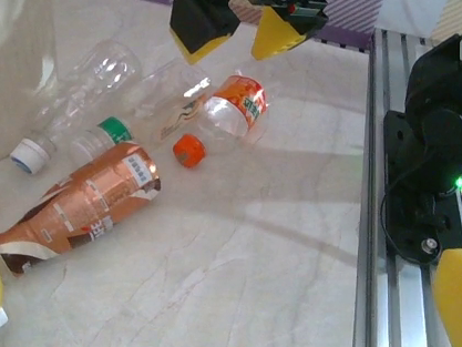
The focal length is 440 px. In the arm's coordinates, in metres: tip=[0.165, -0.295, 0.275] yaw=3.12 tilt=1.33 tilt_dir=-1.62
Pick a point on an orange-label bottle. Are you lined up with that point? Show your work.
Orange-label bottle: at (236, 108)
Going straight down, the gripper lands: below the image
Gap right in the image ~ 0.041 m
Gap up in the image ~ 0.298 m
Image right, in the arm's axes = (cos(yaw), sin(yaw)) = (cos(3.12), sin(3.12)) = (-1.000, 0.022)
Image up, in the arm's axes = (-sin(yaw), cos(yaw)) = (-0.022, -1.000)
Move = gap right * image right + gap up * image up = 0.041 * (-1.000, 0.022) + 0.298 * (-0.022, -1.000) = (-0.048, -0.297) m
Target = tip + move = (0.165, -0.295) + (-0.048, -0.297) = (0.117, -0.592) m
Length of the move = sqrt((-0.048)**2 + (-0.297)**2) = 0.301 m
Lined up (within 0.02 m)? 0.301 >= 0.02, so no
